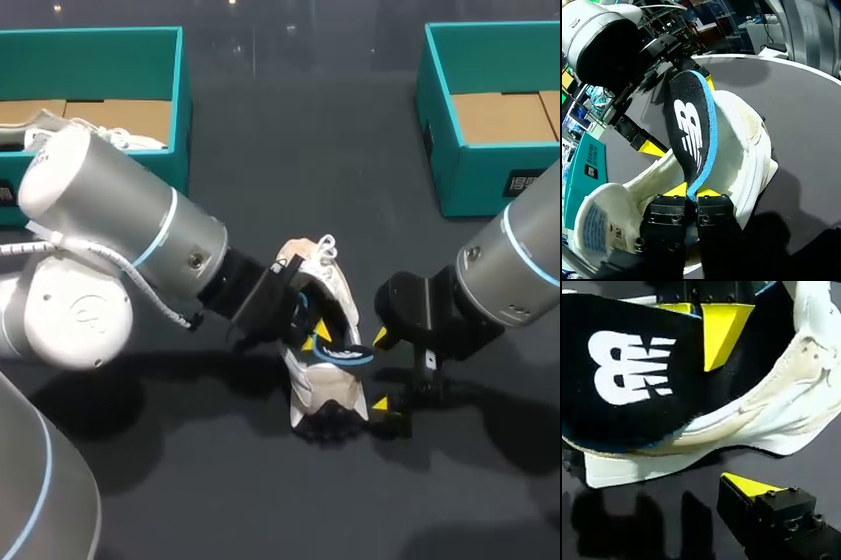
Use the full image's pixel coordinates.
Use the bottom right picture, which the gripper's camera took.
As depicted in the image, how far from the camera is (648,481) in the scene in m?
0.173

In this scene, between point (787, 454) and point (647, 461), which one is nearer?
point (647, 461)

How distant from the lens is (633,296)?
234 millimetres

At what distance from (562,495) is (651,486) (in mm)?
68

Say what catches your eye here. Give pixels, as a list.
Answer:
- insole (615, 375)

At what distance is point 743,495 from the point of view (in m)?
0.093

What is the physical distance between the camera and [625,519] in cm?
16.0

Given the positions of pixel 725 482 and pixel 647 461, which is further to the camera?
pixel 647 461

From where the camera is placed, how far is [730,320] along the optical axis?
0.353 feet

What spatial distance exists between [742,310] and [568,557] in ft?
0.636

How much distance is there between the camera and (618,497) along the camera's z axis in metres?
0.164

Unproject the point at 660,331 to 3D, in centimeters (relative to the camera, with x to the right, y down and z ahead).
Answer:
(-1.7, -4.0, 10.4)

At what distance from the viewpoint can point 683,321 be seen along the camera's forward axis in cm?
11.2

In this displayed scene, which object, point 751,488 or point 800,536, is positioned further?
point 751,488

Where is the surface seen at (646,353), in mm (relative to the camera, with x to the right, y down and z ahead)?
(-23, -29, 99)

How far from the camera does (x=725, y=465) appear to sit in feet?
0.623

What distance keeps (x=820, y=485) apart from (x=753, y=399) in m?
0.146

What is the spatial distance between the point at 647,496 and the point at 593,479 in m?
0.041
